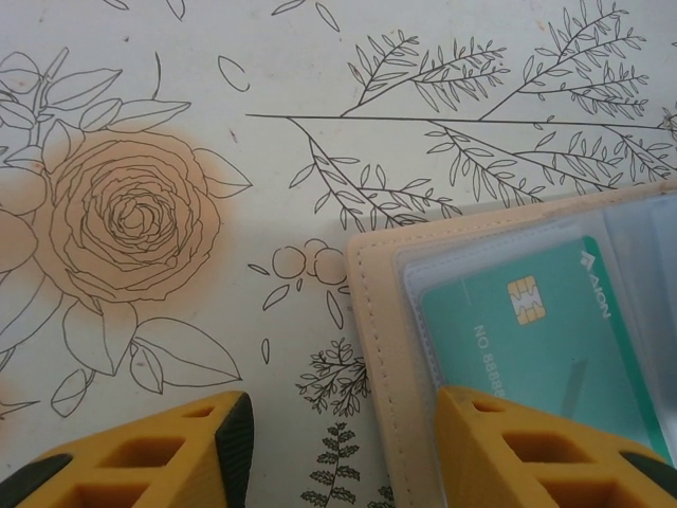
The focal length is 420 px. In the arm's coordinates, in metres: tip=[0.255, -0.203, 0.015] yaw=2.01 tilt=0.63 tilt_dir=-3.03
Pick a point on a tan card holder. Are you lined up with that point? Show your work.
Tan card holder: pixel (379, 318)
Where the gripper would land if it went straight down: (335, 402)
Offset right in the picture ≈ 0.012 m
Offset up in the picture ≈ 0.020 m
Picture right, in the arm's axes = (cos(yaw), sin(yaw)) = (cos(2.01), sin(2.01)) = (-0.425, 0.905)
Picture up, in the arm's axes = (-sin(yaw), cos(yaw)) = (-0.905, -0.425)
Move = offset right · picture right + offset up · picture up = 0.012 · (-0.425, 0.905) + 0.020 · (-0.905, -0.425) = (-0.023, 0.002) m
New position = tip + move = (0.255, -0.203) + (-0.023, 0.002) = (0.232, -0.201) m
Distance to move = √((-0.023)² + 0.002²) = 0.023 m
Lined up (within 0.02 m)? 0.023 ≥ 0.02, so no
